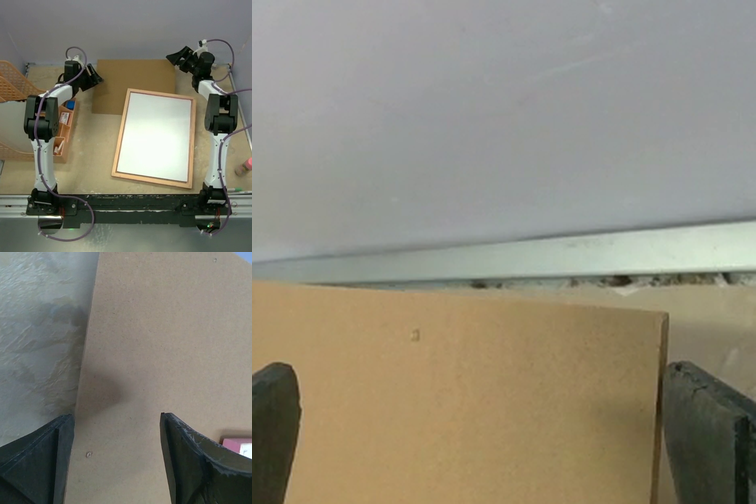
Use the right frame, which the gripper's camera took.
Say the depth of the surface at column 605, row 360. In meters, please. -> 0.165
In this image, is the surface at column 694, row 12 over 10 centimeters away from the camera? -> Yes
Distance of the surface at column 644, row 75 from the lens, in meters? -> 0.219
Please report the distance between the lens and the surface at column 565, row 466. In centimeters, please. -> 17.1
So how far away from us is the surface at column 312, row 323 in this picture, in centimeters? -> 26.7
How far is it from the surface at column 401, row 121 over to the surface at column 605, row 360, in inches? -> 6.5
